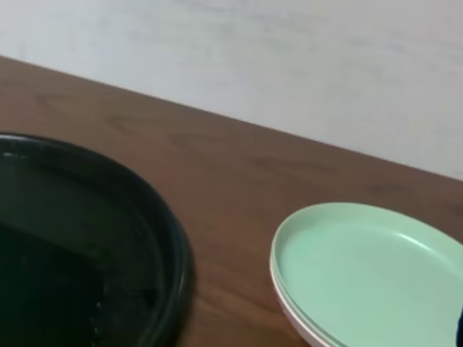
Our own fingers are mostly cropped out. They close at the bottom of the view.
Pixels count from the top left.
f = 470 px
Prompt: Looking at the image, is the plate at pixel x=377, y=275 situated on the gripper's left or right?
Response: That's right.

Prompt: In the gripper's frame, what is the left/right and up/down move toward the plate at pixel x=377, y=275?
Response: Move 133 millimeters right and 168 millimeters down.

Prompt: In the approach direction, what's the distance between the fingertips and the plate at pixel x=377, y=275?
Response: About 244 millimeters, forward only.

